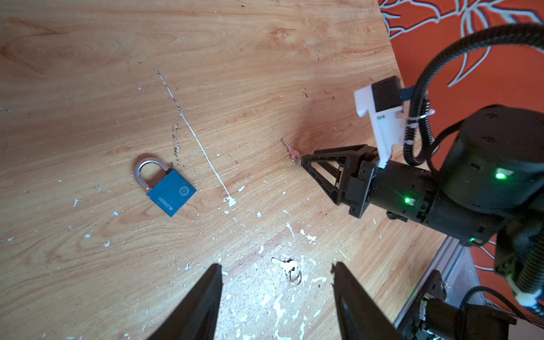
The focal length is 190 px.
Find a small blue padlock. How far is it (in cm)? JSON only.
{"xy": [172, 191], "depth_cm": 21.0}
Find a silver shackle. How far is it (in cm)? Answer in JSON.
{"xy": [150, 159], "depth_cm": 21.2}
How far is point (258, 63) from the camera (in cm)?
30.1
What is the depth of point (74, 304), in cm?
17.4
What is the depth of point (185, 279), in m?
0.218
